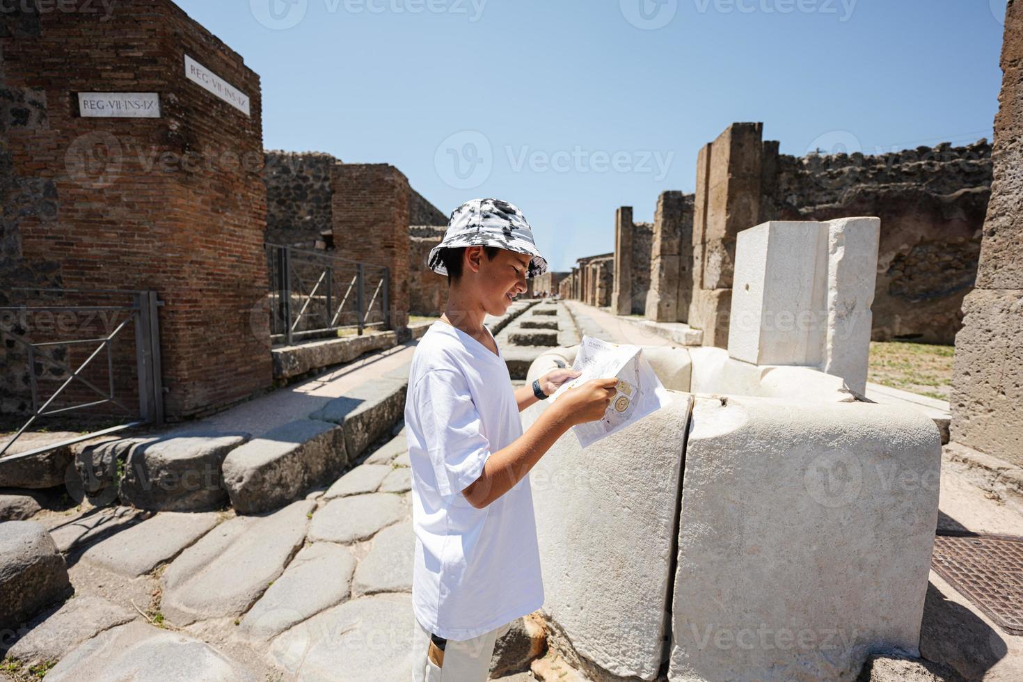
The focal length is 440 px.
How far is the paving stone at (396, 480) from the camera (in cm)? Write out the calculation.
Edges: (379, 487), (410, 487)
True size: about 26.1 cm
Size in pixels = 410 - 379 = 31 px
Distance from the camera = focal length * true size / size in pixels = 440 * 26.1 / 31 = 370.5 cm
